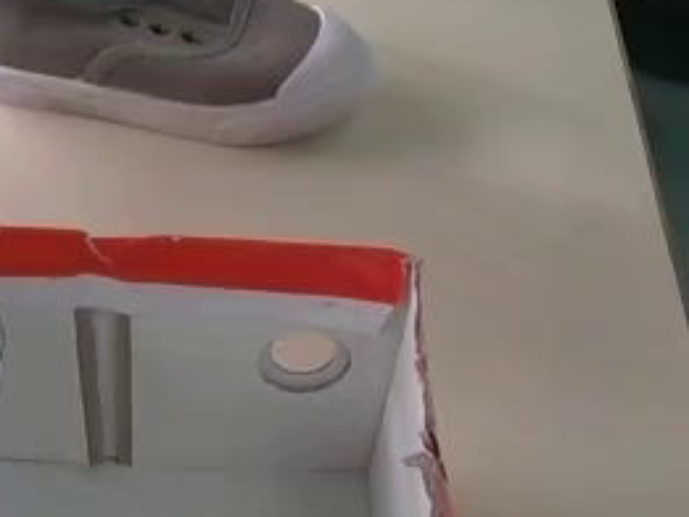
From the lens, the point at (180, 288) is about 0.230m away.
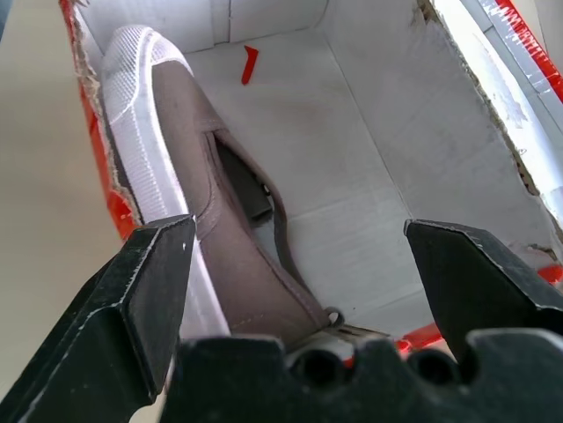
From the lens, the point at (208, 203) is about 0.133m away.
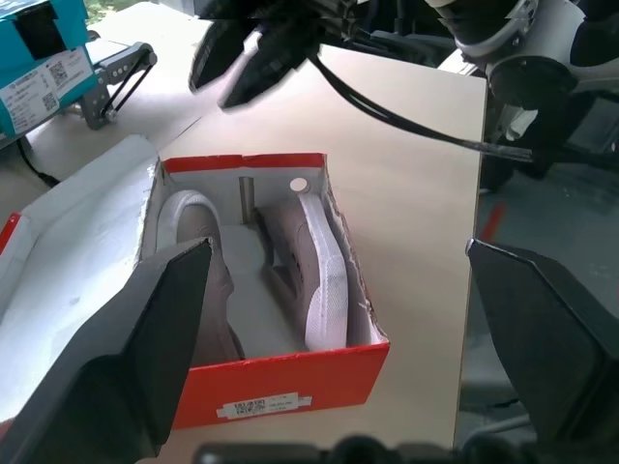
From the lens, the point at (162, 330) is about 0.072m away.
